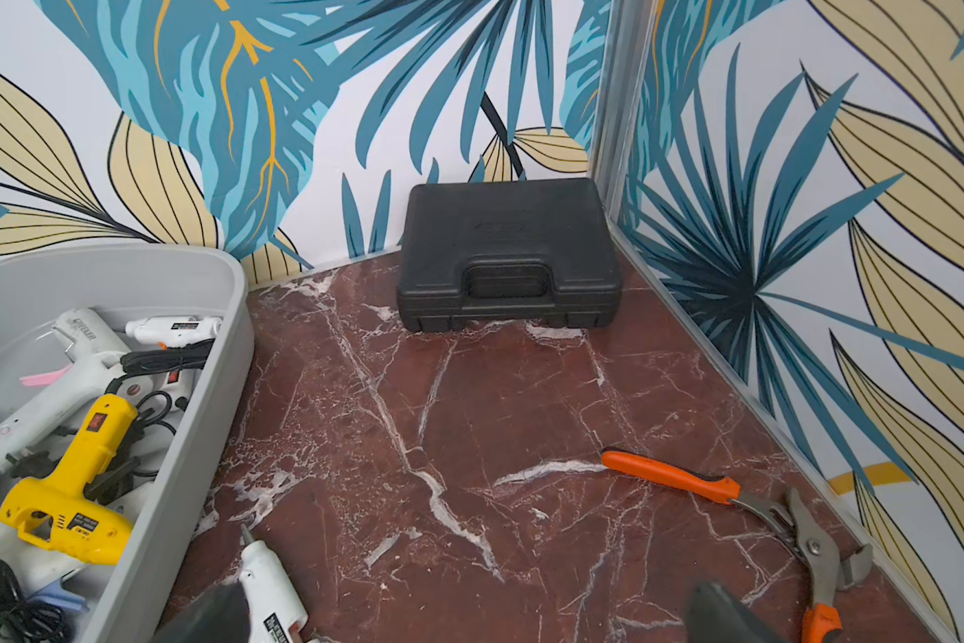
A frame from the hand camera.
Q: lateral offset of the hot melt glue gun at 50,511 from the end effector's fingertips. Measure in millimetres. Left 317 millimetres
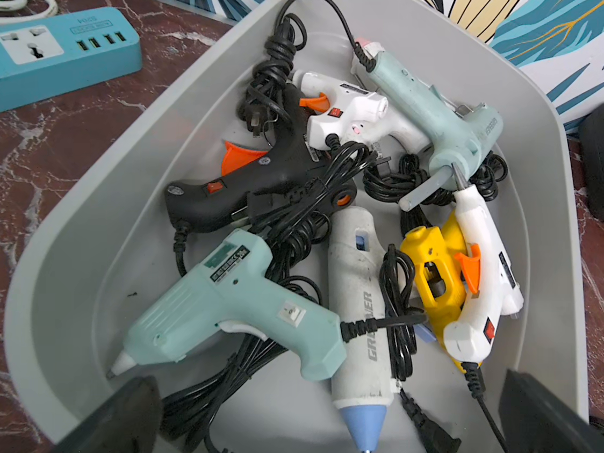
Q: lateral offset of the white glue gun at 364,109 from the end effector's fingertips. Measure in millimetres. Right 33 millimetres
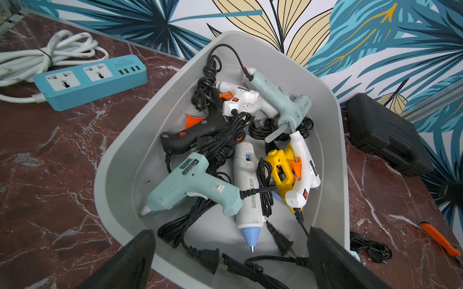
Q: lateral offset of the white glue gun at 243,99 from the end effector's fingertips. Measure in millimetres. Right 25 millimetres
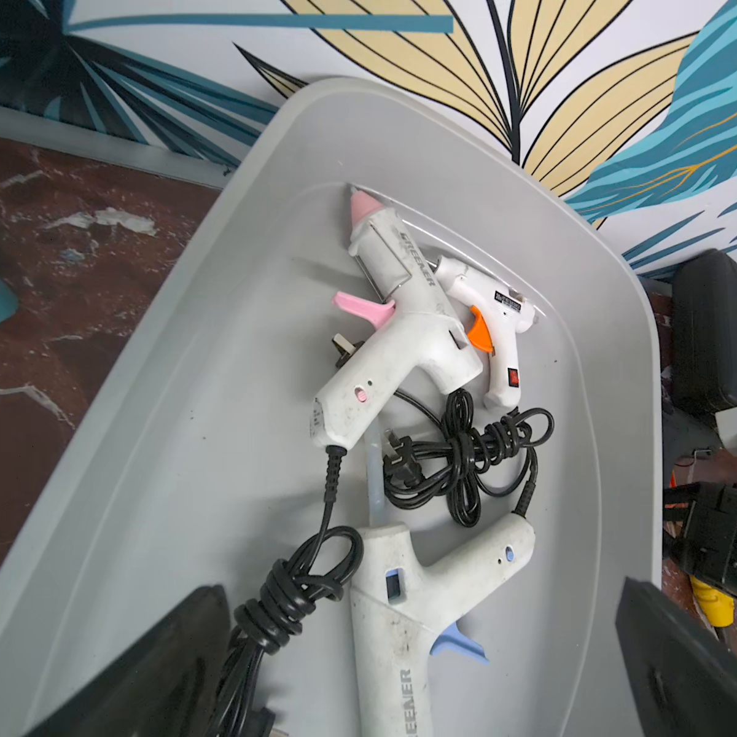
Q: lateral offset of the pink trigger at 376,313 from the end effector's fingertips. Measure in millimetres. Left 32 millimetres
